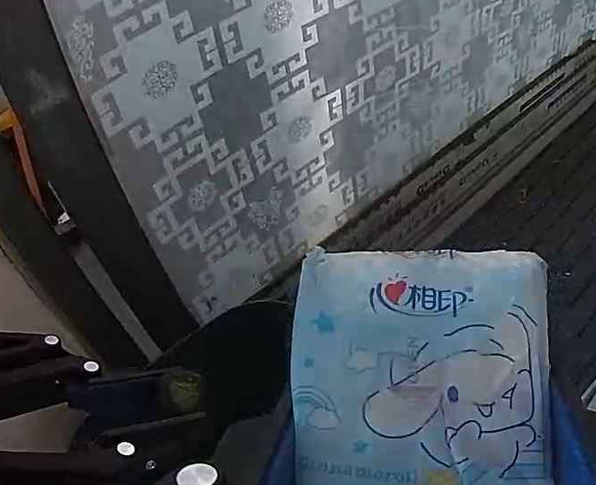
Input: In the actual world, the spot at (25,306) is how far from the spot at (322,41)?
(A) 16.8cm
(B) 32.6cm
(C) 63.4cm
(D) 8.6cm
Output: (B)
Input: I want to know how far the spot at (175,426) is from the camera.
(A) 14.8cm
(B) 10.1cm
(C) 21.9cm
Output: (C)
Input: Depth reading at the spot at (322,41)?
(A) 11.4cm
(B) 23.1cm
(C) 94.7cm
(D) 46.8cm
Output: (D)
